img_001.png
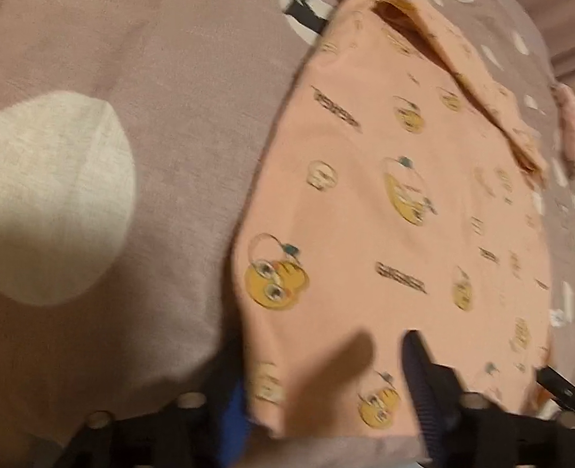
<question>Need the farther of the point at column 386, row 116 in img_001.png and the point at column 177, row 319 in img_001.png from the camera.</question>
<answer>the point at column 386, row 116 in img_001.png</answer>
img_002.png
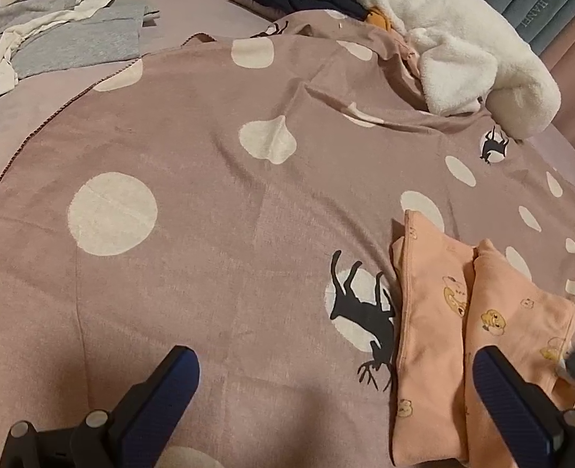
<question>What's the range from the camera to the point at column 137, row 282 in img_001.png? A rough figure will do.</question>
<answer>roughly 4 in</answer>
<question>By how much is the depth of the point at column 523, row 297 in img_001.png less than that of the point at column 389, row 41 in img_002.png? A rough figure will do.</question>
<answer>10 in</answer>
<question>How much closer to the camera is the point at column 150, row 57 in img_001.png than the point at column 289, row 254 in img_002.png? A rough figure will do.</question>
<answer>5 in</answer>
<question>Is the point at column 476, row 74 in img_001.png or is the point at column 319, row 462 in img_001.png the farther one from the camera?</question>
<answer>the point at column 476, row 74 in img_001.png</answer>
